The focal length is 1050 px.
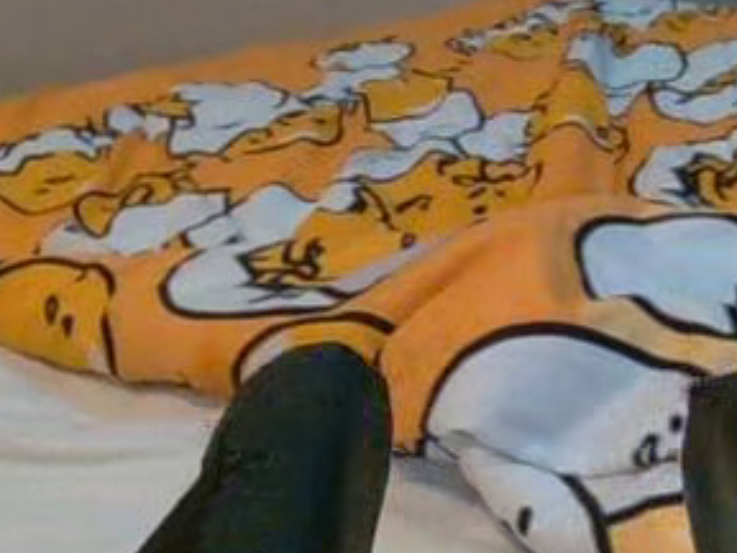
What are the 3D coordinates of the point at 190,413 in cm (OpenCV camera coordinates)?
(-9.2, 7.2, 54.8)

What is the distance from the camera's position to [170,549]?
0.232 ft

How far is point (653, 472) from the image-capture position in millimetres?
375

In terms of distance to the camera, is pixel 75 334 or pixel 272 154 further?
pixel 272 154

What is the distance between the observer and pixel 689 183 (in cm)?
68.9

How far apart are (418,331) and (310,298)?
0.081 m

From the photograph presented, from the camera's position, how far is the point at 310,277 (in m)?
0.575

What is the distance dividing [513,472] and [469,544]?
0.037 metres

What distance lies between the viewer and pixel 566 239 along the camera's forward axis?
18.74 inches

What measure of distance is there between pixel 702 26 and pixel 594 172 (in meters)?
0.425

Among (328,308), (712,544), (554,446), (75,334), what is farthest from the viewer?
(75,334)

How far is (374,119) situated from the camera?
93.6 centimetres

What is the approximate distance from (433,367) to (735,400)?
0.345 m

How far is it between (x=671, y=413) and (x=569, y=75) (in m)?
0.510

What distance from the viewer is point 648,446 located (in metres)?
0.386

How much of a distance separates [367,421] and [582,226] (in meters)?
0.418

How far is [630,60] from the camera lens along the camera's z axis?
97.4 centimetres

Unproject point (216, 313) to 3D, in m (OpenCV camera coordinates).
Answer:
(-0.077, 0.020, 0.541)

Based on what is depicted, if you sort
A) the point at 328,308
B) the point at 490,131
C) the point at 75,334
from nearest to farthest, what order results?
1. the point at 328,308
2. the point at 75,334
3. the point at 490,131

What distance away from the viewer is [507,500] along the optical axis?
1.314 ft

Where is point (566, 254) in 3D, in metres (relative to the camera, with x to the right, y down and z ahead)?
(0.088, -0.009, 0.463)

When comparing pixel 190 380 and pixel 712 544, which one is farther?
pixel 190 380

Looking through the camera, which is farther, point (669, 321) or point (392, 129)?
point (392, 129)
